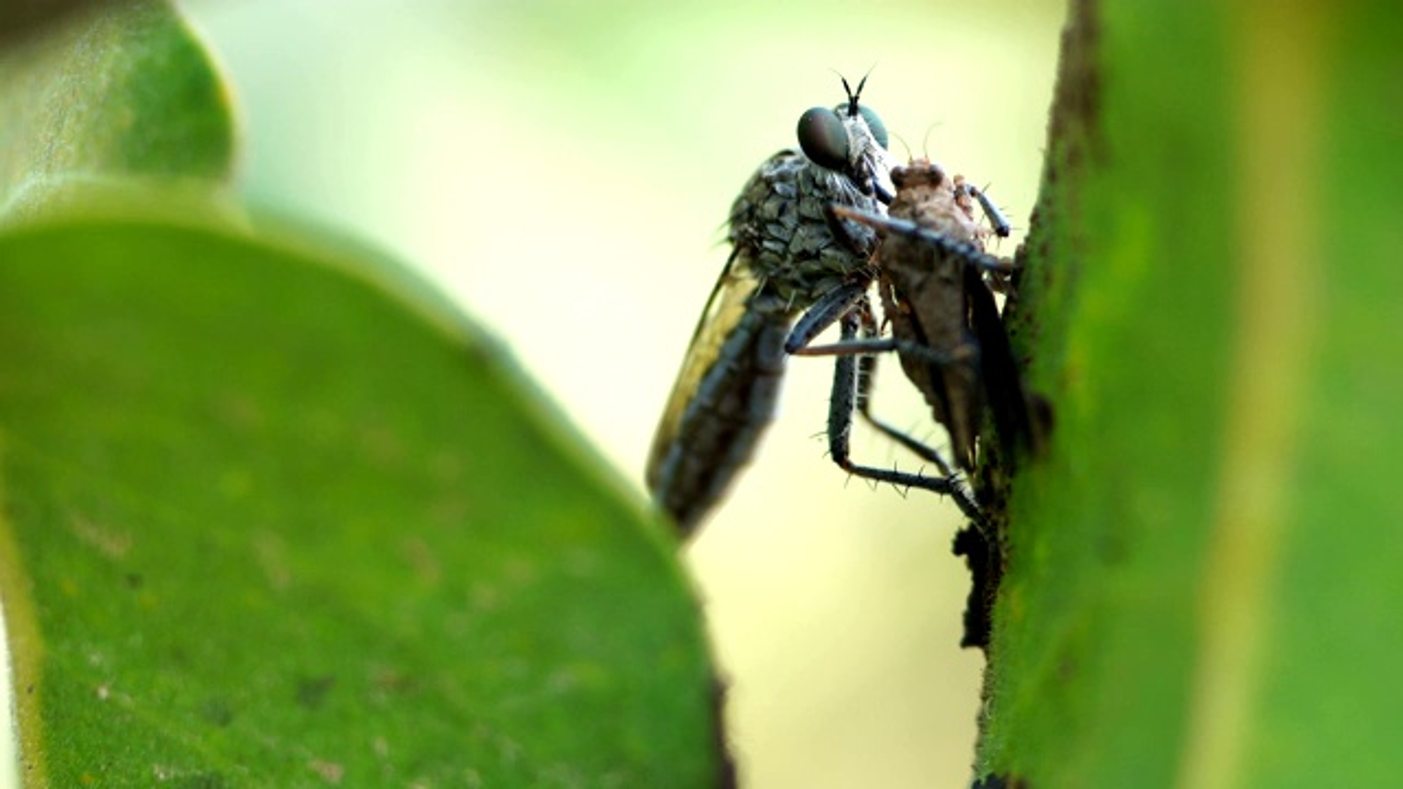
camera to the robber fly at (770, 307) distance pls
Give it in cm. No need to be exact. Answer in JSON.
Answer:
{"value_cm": 10}
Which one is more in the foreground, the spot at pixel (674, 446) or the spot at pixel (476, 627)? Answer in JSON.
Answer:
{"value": "spot at pixel (476, 627)"}
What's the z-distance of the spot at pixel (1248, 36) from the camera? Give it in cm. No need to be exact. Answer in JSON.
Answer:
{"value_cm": 4}
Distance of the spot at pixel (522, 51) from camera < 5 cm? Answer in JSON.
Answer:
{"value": false}
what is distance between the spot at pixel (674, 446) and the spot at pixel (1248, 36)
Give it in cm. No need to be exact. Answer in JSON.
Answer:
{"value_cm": 6}
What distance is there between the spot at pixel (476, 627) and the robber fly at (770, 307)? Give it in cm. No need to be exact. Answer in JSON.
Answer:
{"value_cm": 5}
